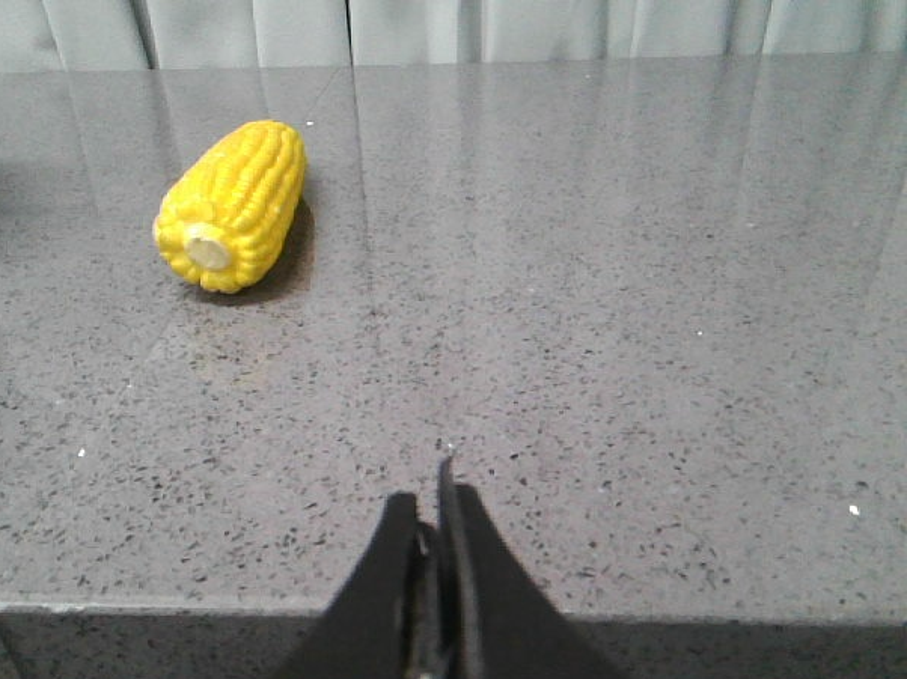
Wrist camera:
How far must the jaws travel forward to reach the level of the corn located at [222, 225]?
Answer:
It's 0.199 m.
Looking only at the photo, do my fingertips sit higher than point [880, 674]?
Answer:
Yes.
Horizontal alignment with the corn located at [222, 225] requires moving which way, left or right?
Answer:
Left, no doubt.
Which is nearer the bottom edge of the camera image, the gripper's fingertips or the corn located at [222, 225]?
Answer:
The gripper's fingertips are nearer the bottom of the camera image than the corn located at [222, 225].
